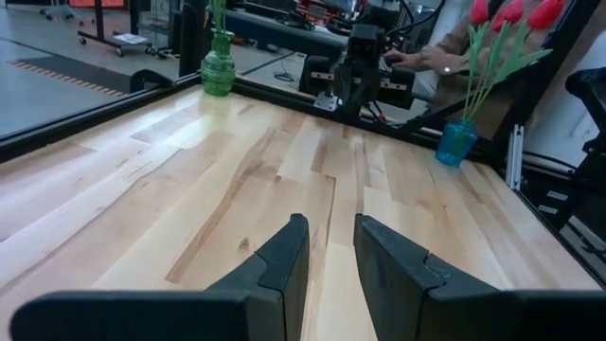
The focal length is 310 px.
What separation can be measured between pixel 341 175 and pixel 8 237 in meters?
0.391

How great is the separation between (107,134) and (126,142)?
3.3 cm

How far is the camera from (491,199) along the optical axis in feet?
1.846

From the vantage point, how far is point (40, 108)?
2.188 metres

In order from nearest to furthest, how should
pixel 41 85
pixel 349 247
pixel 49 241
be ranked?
pixel 49 241
pixel 349 247
pixel 41 85

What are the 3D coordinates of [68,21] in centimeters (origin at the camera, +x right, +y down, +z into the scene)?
(-357.1, -228.9, 456.7)

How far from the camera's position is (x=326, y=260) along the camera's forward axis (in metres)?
0.317

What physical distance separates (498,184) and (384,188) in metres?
0.313

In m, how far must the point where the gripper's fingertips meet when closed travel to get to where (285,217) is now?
0.260

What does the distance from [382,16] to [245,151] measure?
33.6 centimetres

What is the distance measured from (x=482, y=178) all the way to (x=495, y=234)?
225 mm

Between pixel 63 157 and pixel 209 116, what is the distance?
25.4 centimetres

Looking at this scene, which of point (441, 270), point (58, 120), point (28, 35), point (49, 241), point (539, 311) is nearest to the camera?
point (539, 311)

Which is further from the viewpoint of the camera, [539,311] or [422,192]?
[422,192]

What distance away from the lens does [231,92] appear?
73.2cm

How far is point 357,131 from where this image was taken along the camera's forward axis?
0.711 m

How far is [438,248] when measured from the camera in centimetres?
38.6

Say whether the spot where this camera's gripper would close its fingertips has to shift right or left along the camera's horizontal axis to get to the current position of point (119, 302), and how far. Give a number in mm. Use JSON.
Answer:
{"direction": "left", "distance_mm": 31}

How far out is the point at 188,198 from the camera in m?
0.351

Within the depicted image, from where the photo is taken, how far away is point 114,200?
318 mm

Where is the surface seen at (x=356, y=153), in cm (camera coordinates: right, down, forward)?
(9.7, -3.7, 58.9)

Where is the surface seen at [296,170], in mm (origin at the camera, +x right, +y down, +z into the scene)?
(-14, -4, 473)

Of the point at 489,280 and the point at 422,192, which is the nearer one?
the point at 489,280

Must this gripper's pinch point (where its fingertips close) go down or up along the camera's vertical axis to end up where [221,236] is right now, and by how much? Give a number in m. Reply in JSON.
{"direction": "down", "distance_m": 0.045}

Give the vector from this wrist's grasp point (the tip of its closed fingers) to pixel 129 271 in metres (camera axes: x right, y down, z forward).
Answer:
(-0.155, 0.061, 0.140)

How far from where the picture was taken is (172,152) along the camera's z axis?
42.8 centimetres

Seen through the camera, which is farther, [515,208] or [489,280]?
[515,208]
